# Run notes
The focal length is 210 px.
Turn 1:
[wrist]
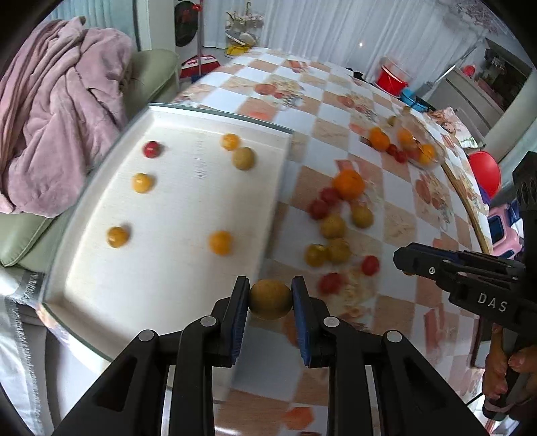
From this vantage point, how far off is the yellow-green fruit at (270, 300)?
It's about 106 millimeters away.

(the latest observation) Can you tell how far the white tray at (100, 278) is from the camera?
I'd estimate 155 millimeters.

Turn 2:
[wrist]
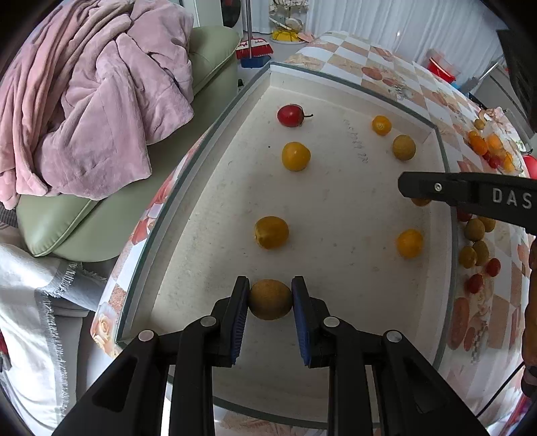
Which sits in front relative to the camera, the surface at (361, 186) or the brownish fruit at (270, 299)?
The brownish fruit at (270, 299), I think.

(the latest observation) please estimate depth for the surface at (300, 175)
162 millimeters or so.

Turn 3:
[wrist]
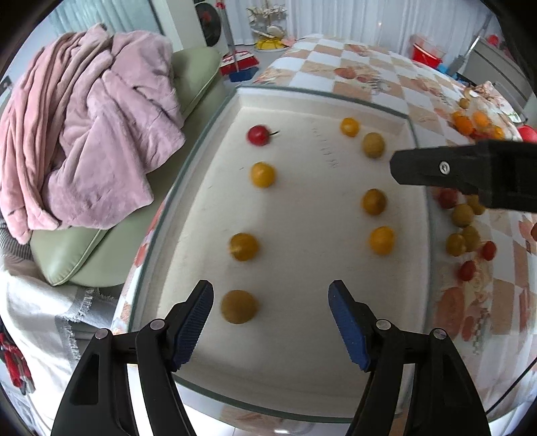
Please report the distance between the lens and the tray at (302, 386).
It's roughly 121 millimeters from the lens.

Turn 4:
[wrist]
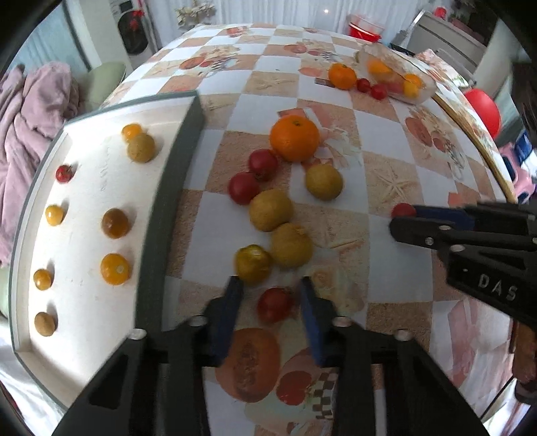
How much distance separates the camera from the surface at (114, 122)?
159 millimeters.

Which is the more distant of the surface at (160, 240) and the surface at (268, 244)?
The surface at (268, 244) is further.

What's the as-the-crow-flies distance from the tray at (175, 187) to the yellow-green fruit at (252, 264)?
The distance is about 77 millimeters.

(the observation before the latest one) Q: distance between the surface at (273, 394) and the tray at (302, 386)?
Best guess: 22 millimeters.

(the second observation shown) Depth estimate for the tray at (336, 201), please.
The depth is 155 millimeters.

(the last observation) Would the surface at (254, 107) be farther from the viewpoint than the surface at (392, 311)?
yes

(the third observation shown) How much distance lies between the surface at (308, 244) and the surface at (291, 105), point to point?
Estimated: 169 millimeters.

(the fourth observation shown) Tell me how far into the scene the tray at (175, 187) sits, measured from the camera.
Around 133 millimeters.

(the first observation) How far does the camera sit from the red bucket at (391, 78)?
The camera is 1347 millimeters from the red bucket at (391, 78).

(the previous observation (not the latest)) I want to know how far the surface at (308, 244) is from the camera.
Roughly 161 millimeters from the viewpoint.

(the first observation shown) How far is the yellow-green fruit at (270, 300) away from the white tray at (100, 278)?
It's about 181 millimeters.

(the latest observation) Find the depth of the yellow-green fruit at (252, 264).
It's 115 millimeters away.

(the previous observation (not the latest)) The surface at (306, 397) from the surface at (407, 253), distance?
That's roughly 145 millimeters.

